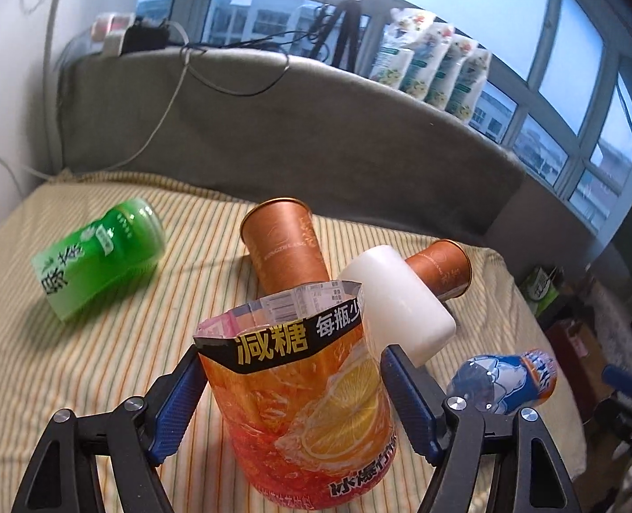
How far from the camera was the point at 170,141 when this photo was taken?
0.322m

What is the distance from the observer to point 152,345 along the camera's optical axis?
172 millimetres

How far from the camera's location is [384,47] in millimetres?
449

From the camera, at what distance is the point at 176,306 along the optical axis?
0.679 ft

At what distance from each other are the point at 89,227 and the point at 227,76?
0.250 meters

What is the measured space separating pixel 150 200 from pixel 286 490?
33.3cm

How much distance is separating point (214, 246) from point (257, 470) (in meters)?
0.228

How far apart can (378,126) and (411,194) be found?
0.432ft

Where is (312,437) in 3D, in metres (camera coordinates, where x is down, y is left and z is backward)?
(0.064, 0.000, -0.083)

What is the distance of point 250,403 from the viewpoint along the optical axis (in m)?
0.083

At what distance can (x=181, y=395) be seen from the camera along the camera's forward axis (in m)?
0.078

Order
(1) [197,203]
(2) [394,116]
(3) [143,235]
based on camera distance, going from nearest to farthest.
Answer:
(3) [143,235], (1) [197,203], (2) [394,116]

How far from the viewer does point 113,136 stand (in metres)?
0.299

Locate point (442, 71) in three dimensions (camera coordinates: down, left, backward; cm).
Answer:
(-40.6, -28.1, -45.2)

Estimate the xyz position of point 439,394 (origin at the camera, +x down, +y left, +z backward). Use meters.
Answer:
(0.045, -0.043, -0.078)

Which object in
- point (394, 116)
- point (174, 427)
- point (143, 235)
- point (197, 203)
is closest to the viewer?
point (174, 427)

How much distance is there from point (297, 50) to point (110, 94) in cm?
30.6

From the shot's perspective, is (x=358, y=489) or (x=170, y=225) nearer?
(x=358, y=489)

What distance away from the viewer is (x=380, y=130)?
36.1 centimetres

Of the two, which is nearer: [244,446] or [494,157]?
[244,446]

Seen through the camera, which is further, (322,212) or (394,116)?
(322,212)

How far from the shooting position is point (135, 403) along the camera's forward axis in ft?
0.207

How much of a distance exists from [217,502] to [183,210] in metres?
0.296
